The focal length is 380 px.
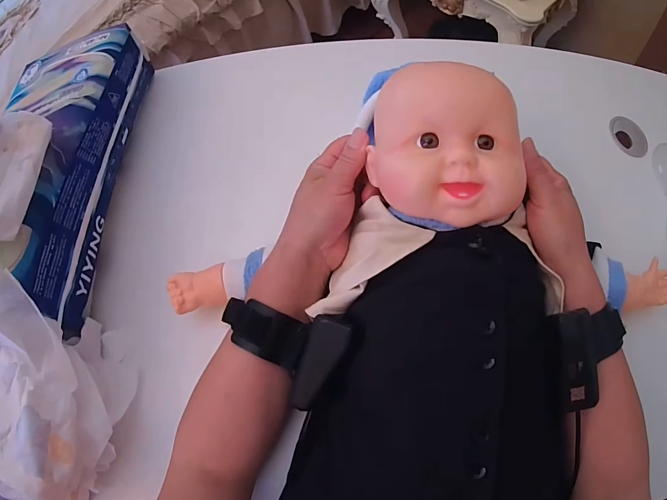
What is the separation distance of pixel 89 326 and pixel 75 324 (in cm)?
1.7

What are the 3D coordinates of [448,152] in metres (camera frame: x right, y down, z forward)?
(0.068, -0.058, 0.216)

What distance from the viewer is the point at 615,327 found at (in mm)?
228

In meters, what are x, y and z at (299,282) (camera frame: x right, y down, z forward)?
(-0.024, 0.023, 0.266)

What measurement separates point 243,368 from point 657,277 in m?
0.368

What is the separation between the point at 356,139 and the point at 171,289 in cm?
19.8

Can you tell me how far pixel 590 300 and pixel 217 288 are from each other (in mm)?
292

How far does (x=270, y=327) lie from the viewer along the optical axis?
0.835 ft

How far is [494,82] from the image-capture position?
0.224 meters

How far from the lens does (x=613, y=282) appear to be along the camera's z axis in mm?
257

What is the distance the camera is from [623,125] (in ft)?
1.170

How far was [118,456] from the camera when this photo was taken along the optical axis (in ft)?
0.950

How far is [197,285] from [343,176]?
0.497 ft

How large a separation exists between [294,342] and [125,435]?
0.207 meters

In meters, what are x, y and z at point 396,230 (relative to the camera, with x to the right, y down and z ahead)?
(0.043, -0.013, 0.261)

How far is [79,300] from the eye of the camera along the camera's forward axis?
1.010 ft

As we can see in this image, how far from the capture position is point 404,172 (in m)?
0.230

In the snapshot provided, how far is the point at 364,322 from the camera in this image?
25.3 cm
